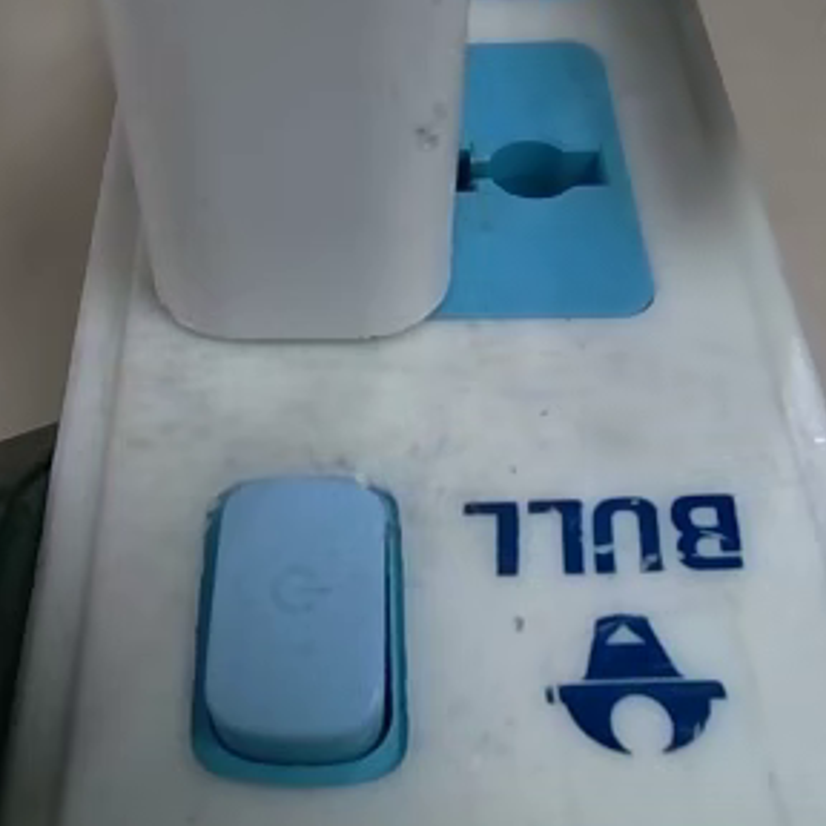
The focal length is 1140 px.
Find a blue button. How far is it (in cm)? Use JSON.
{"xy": [299, 626], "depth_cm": 6.9}
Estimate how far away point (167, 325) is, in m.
0.09
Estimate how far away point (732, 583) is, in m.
0.07
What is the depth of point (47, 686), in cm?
7.0
